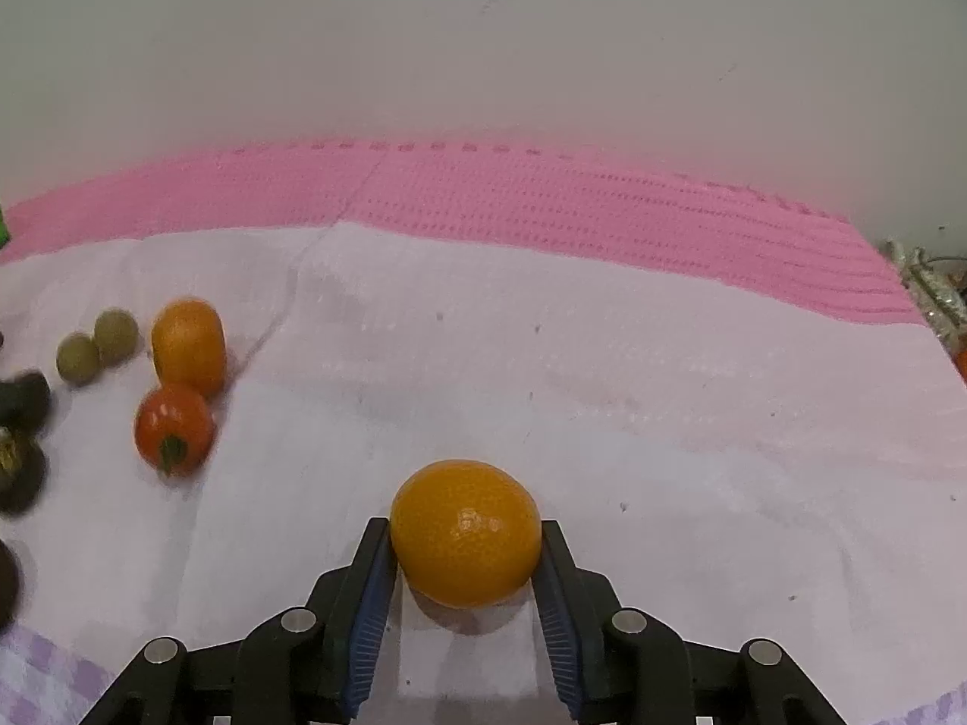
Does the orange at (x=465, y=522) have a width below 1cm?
No.
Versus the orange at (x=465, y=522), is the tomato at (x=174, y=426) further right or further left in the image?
Left.
